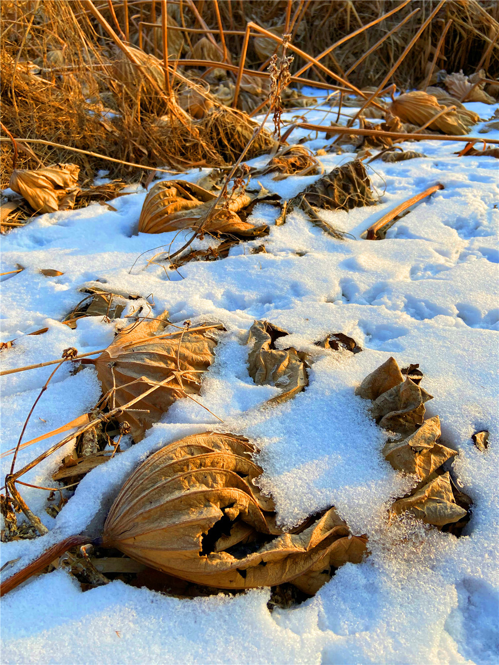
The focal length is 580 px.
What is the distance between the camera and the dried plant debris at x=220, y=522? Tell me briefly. Estimated at 69.8 centimeters.
